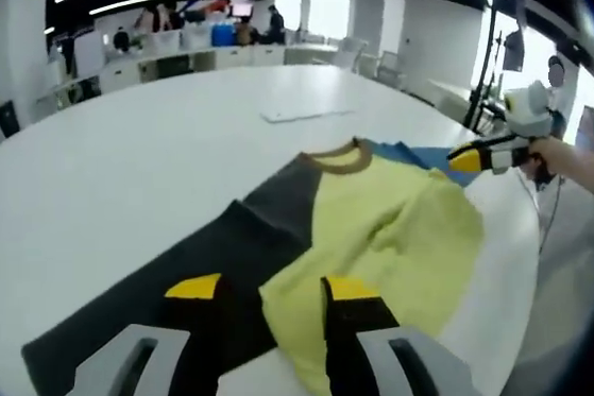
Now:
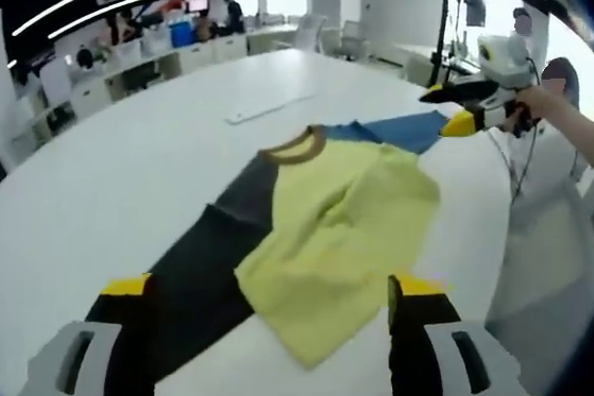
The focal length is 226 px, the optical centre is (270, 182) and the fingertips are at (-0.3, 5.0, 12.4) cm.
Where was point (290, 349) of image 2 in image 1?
[314, 395]
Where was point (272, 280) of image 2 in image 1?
[308, 306]
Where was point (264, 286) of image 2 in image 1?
[297, 311]
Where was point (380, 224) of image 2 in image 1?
[429, 255]
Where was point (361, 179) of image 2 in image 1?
[415, 203]
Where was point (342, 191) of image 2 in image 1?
[394, 212]
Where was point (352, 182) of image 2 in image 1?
[405, 203]
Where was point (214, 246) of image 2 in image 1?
[236, 252]
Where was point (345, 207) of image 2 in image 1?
[397, 230]
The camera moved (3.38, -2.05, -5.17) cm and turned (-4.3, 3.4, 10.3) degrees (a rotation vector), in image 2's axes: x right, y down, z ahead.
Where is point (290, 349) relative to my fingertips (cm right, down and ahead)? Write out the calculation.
Same point in image 1: (314, 395)
Lens distortion: too large to triangulate
Estimated depth ≈ 16.8 cm
Right of the camera ≈ 1.9 cm
Down from the camera ≈ 15.7 cm
From the fingertips = (right, down, depth) - fingertips = (1.9, 15.7, 16.8) - (-0.3, 5.0, 12.4) = (2.2, 10.7, 4.4) cm
If I closed now, would that point be between the fingertips? no
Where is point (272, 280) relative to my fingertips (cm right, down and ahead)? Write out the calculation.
Same point in image 1: (308, 306)
Lens distortion: too large to triangulate
Estimated depth ≈ 20.9 cm
Right of the camera ≈ 0.2 cm
Down from the camera ≈ 9.8 cm
From the fingertips = (right, down, depth) - fingertips = (0.2, 9.8, 20.9) - (-0.3, 5.0, 12.4) = (0.5, 4.8, 8.5) cm
If I closed now, would that point be between the fingertips? no
